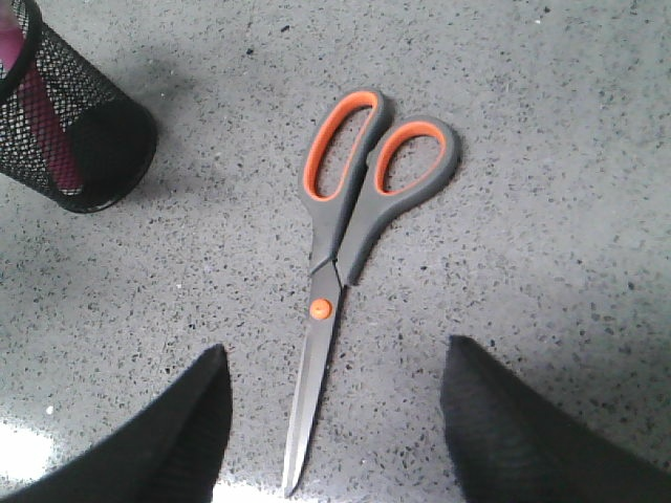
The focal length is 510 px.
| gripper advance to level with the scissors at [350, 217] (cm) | 14.5 |
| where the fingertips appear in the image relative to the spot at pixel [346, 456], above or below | above |
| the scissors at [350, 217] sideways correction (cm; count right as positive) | 0.7 |
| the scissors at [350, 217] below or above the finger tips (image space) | above |
